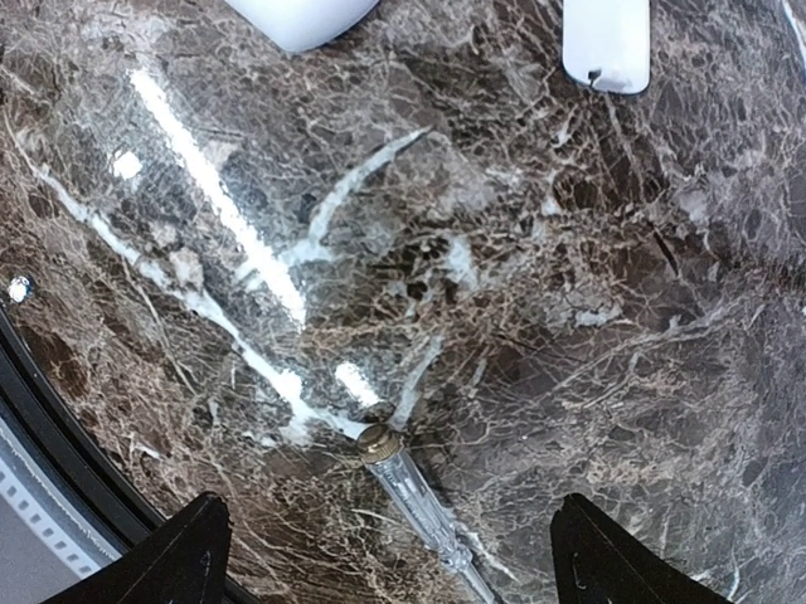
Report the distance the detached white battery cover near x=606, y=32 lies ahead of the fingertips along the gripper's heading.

2.2 inches

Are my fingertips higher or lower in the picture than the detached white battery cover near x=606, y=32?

lower

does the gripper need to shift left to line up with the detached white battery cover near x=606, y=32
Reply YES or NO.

NO

